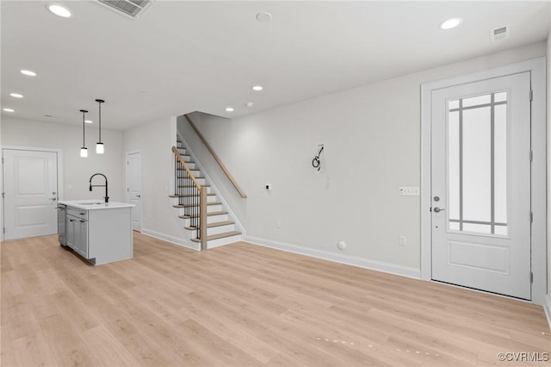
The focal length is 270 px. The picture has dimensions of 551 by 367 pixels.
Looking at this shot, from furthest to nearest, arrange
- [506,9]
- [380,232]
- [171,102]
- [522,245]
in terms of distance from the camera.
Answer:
[171,102], [380,232], [522,245], [506,9]

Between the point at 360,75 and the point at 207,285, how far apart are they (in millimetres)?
3341

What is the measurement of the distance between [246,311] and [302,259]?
190 centimetres

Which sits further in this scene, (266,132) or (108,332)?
(266,132)

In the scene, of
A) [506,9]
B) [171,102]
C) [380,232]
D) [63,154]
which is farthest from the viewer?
[63,154]

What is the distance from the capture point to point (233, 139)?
238 inches

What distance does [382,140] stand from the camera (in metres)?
3.80

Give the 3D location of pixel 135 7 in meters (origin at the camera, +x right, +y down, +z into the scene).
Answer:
(-1.12, -1.41, 2.18)

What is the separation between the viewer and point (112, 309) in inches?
108

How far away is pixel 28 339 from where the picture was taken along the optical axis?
87.6 inches

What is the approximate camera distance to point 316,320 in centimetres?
252

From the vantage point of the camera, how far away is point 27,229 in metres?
6.05

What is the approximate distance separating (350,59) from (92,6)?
2.51m

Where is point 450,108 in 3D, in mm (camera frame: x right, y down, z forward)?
(2123, -913, 3301)

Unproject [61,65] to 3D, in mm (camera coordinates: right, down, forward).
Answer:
(-2547, -1399, 3242)

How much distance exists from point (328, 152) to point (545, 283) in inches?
114

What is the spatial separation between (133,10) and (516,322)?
4.28 meters

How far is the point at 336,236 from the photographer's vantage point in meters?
4.32

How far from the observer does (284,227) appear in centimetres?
506

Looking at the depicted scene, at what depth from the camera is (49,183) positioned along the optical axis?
6.32 m

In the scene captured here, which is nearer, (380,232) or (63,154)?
(380,232)

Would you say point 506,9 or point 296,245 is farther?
point 296,245

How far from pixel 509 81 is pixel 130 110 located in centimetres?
590
